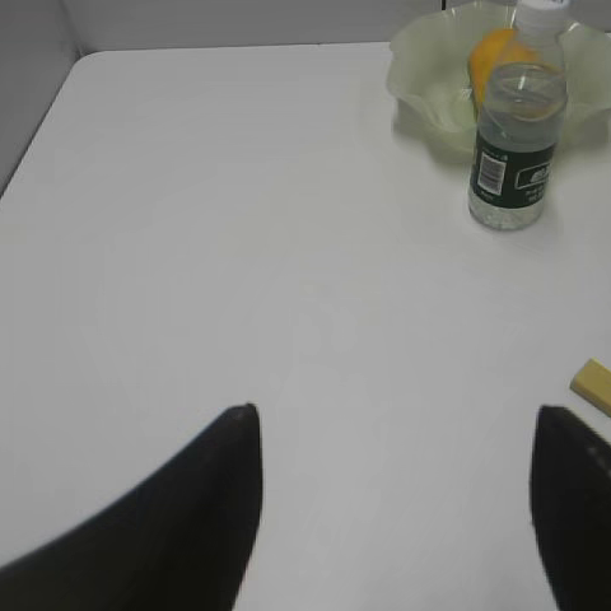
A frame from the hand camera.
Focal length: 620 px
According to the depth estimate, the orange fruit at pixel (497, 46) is 566mm from the camera.
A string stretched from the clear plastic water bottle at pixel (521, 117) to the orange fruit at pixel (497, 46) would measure 184mm.
